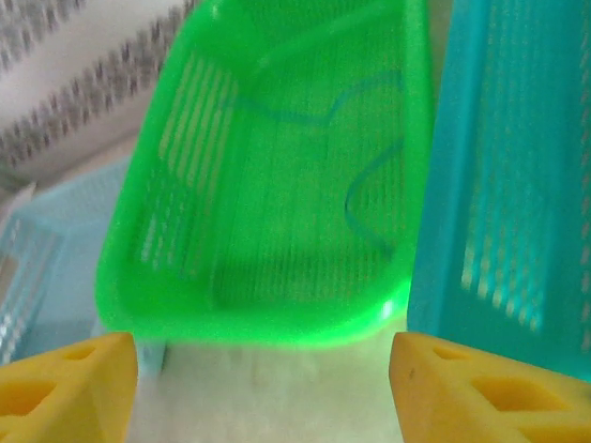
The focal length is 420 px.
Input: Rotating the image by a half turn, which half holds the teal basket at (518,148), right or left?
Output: left
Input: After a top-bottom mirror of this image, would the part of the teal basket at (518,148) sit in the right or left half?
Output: right
